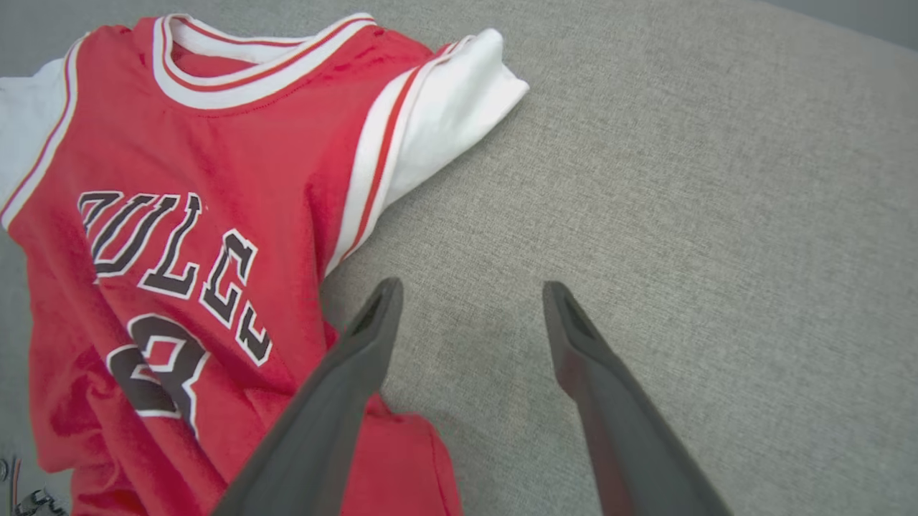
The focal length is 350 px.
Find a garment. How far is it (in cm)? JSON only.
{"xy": [211, 151], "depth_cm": 19.2}
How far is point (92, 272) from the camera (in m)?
0.188
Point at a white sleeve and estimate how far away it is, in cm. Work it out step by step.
Pixel: (445, 102)
Edge pixels: (371, 107), (431, 175)
Apparent size = sqrt((431 - 371)^2 + (175 - 107)^2) = 91 px
Physical size ≈ 4.0 cm
Distance = focal length * physical size / apparent size = 350 * 4.0 / 91 = 15.4 cm
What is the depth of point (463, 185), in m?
0.184
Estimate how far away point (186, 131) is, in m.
0.198
